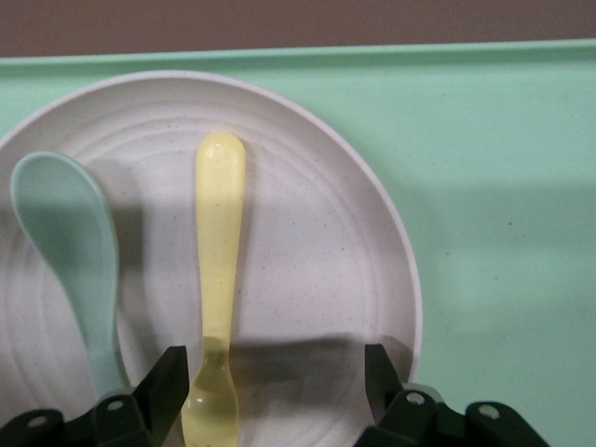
[request] Quick one: depth of the spoon at 70,251?
[reply] Around 0.151 metres
[request] Would you say the end effector should go up or down, in its camera view, to point directly at the fork at 220,242?
[reply] Up
[request] Based on the hand-eye camera, up or down to aim at the spoon at 70,251?
[reply] Up
[request] how far forward along the approach axis is the plate at 317,242 relative to the finger tips
[reply] Around 0.007 metres
[request] What is the lateral distance, with direction, from the gripper tips to the spoon at 70,251?
[reply] 0.086 metres to the left
